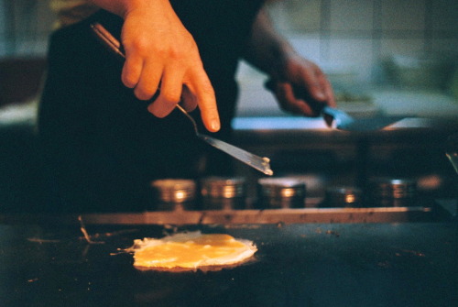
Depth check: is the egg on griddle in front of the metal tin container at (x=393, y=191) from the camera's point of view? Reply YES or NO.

YES

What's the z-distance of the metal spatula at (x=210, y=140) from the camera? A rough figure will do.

That's 88 cm.

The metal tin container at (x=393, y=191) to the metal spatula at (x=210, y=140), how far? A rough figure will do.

That's roughly 26 cm.

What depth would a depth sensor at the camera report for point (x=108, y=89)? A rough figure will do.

Point (x=108, y=89) sits about 110 cm away.

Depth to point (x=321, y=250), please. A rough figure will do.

I'd say 85 cm.

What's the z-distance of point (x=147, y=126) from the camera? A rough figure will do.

Estimated at 113 cm.

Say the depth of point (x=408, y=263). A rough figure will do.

Somewhere near 82 cm.

